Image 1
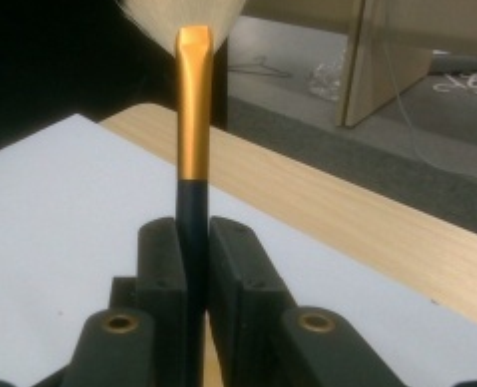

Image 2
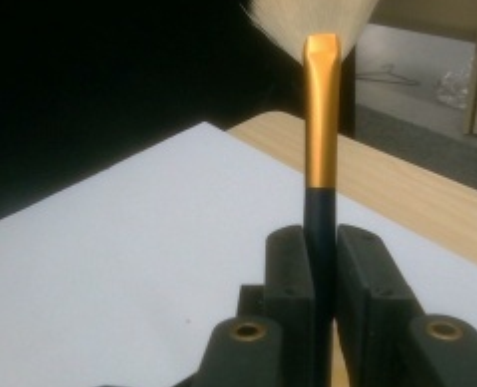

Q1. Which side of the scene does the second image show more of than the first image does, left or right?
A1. left

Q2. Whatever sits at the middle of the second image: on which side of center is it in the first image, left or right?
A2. left

